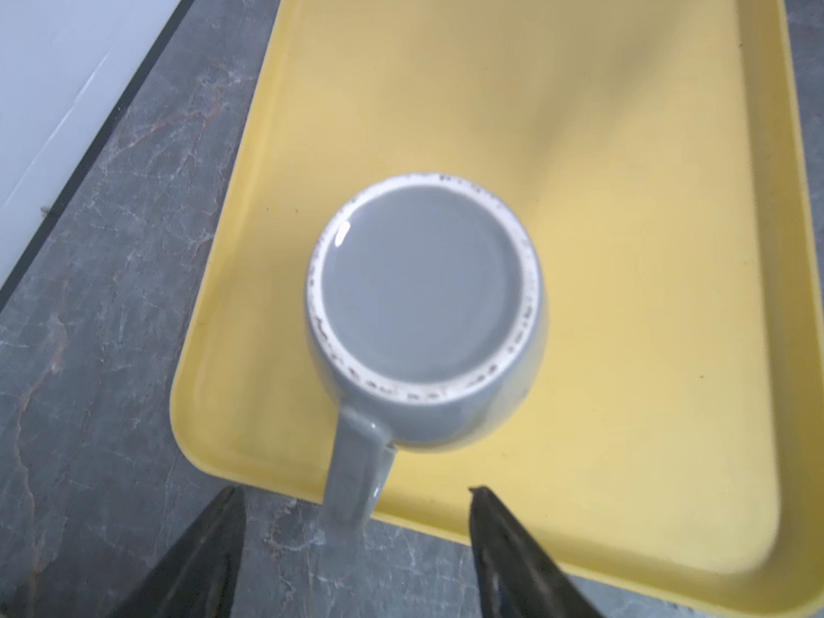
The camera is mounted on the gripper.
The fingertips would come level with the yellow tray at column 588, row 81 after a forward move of 164 millimeters.
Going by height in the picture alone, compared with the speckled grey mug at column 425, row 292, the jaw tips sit lower.
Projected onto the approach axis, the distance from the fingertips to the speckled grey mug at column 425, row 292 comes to 15 millimeters.
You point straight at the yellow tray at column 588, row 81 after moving 128 millimeters right and 92 millimeters up.
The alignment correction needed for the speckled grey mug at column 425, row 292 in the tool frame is 17 millimeters right and 49 millimeters up.
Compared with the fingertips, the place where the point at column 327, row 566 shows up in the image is lower.
